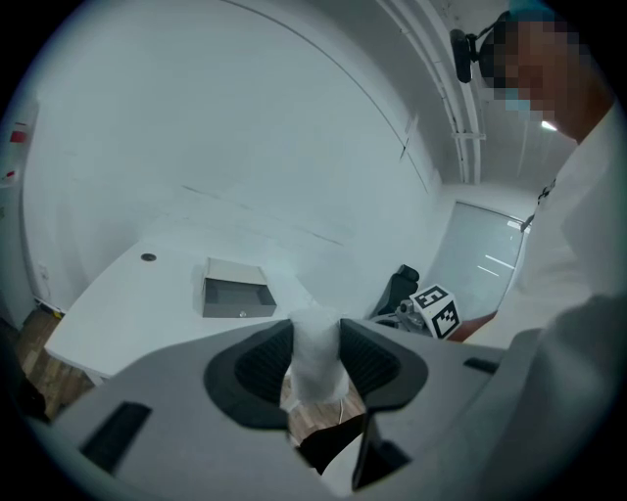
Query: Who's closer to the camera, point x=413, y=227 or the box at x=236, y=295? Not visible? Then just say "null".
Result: The box at x=236, y=295.
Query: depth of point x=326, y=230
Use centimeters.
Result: 89.2cm.
